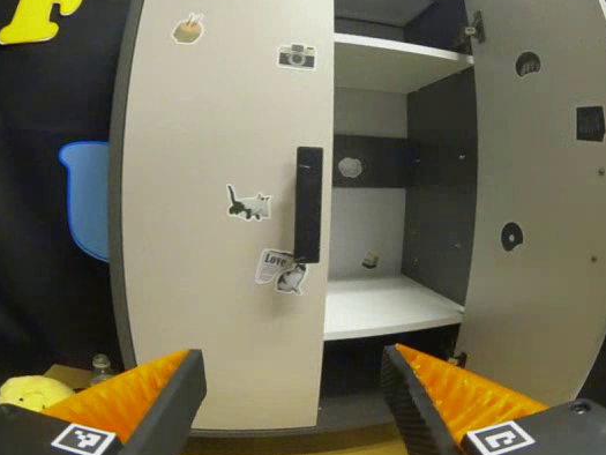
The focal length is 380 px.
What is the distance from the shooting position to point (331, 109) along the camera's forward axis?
43.2 cm

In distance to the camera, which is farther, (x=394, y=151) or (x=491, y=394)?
(x=394, y=151)

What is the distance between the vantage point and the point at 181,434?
11.1 centimetres

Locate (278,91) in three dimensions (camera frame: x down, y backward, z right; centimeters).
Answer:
(-18.5, -41.6, -2.9)

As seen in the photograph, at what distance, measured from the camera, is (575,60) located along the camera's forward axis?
27.9 cm

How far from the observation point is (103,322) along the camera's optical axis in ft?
2.660

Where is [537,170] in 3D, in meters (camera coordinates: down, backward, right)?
(-0.068, -0.377, 0.283)

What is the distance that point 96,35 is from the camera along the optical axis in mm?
666

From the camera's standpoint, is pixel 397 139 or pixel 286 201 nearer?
pixel 286 201

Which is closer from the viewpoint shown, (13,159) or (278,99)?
(278,99)

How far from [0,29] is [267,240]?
93.5cm

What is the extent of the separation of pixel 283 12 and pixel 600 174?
0.436 m

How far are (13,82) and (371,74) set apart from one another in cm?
83.5

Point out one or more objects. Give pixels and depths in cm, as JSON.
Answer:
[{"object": "yellow plush toy", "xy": [35, 392], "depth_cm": 55.1}]

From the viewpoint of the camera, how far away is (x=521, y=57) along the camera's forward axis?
0.364 m

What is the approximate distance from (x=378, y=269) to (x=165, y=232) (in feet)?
1.753

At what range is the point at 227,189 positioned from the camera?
0.426 meters

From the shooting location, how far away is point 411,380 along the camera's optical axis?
12.0cm
